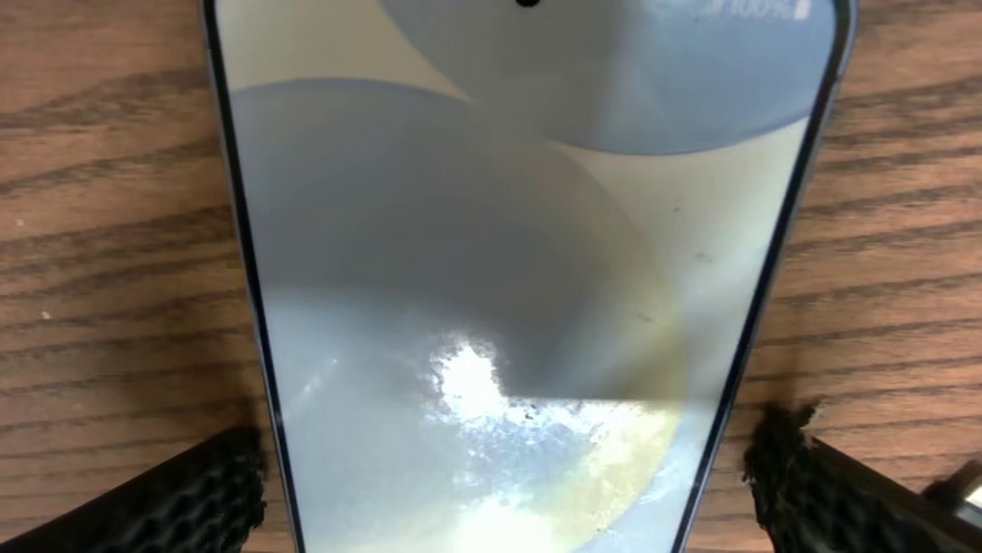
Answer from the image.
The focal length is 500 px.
you're the gripper. is the phone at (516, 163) less than 0.11 m from your fingertips?
Options: No | Yes
Answer: Yes
